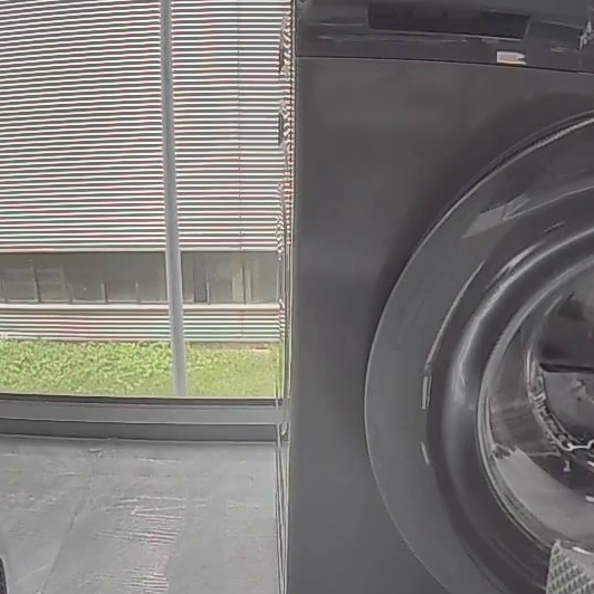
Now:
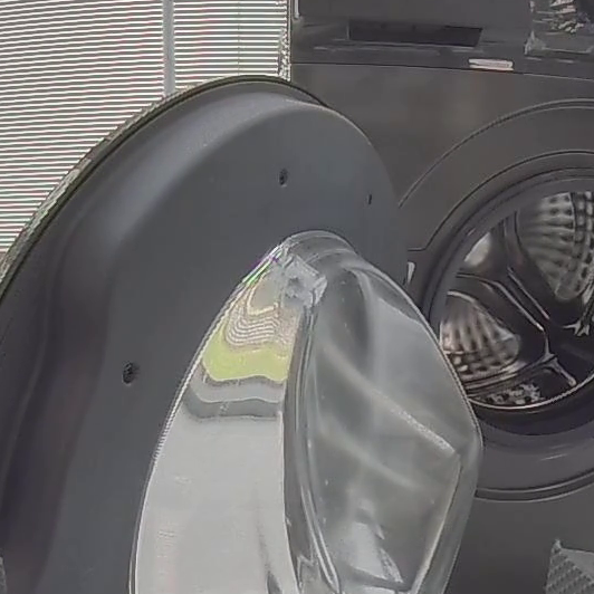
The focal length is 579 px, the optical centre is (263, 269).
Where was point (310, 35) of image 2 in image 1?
[319, 20]
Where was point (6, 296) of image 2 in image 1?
moved
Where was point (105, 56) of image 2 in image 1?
[93, 54]
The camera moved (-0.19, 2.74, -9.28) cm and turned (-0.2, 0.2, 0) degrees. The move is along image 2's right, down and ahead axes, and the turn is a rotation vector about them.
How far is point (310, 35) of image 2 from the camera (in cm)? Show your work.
Match in image 1: (319, 20)
Lens distortion: too large to triangulate
Depth ≈ 47.7 cm
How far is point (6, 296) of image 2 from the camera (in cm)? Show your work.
Match in image 1: it moved, so can't triangulate
Depth ≈ 18.3 cm
